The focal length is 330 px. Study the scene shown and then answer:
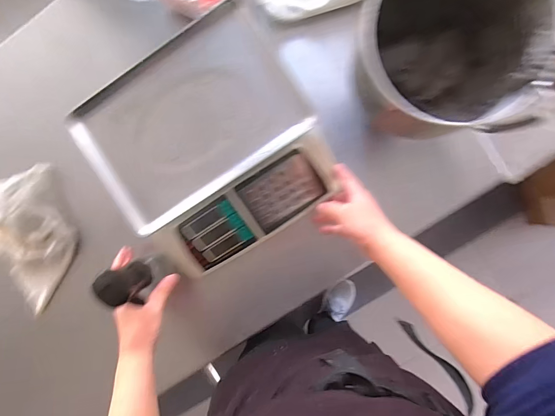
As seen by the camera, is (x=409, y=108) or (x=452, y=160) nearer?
(x=409, y=108)

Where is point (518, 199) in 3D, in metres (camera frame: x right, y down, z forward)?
(0.984, -0.030, 1.459)

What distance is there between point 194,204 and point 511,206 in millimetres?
1484

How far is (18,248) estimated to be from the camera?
0.623 m

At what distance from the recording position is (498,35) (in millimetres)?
492

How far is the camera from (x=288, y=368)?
17.50 inches

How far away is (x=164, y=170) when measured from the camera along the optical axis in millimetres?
530

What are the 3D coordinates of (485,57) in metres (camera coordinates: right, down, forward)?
(0.296, -0.215, 0.517)

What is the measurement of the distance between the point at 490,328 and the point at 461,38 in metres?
0.419

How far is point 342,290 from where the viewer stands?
1.449 meters

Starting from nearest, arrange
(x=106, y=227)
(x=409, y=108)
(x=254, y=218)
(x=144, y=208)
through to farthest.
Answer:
(x=409, y=108), (x=144, y=208), (x=254, y=218), (x=106, y=227)

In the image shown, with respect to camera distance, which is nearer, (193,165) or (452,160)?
(193,165)

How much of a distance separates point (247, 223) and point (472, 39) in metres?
0.437

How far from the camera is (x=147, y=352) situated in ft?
1.575

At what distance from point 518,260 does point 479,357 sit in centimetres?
128.5

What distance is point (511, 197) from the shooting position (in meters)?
1.479

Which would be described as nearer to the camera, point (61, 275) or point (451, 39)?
point (451, 39)

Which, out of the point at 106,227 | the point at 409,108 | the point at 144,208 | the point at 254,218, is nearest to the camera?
the point at 409,108

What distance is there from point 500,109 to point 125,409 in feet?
2.092

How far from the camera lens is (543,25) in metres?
0.440

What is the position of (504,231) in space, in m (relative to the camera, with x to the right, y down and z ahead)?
(0.917, 0.101, 1.433)

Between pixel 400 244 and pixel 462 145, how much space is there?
38.0 cm

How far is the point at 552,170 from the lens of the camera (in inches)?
49.25
